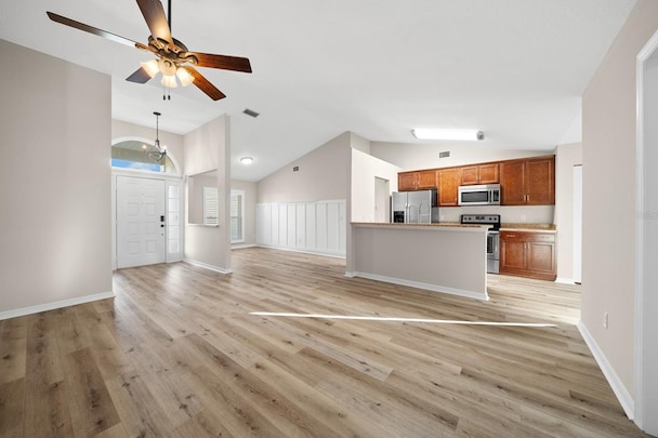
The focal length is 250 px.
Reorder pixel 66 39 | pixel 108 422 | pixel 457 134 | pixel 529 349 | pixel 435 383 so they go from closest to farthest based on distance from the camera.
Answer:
1. pixel 108 422
2. pixel 435 383
3. pixel 529 349
4. pixel 66 39
5. pixel 457 134

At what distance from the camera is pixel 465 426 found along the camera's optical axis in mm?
1429

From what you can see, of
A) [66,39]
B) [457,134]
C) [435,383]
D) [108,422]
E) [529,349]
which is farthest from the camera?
[457,134]

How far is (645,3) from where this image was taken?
1418 millimetres

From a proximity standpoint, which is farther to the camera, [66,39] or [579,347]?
[66,39]

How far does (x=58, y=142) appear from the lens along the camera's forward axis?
3.19m

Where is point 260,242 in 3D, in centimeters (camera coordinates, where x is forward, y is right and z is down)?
(888, -241, 82)

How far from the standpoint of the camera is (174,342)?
7.58ft

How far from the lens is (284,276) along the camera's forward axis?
187 inches

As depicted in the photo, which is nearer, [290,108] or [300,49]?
[300,49]

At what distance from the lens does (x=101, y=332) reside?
250 cm

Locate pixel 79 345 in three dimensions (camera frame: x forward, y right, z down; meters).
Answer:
(2.26, -2.22, 1.12)

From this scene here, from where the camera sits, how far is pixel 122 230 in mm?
5442

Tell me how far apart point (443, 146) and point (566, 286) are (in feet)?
12.0

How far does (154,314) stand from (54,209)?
1.91 m

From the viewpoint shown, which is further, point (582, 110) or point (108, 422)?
point (582, 110)

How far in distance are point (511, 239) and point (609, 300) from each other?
3.29 metres

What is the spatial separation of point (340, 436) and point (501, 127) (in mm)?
4214

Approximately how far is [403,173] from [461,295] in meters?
3.73

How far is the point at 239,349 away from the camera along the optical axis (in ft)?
7.21

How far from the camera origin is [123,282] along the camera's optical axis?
14.1 feet

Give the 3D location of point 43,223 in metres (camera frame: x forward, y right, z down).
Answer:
(3.11, -3.53, 0.05)

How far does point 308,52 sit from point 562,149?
15.3 feet
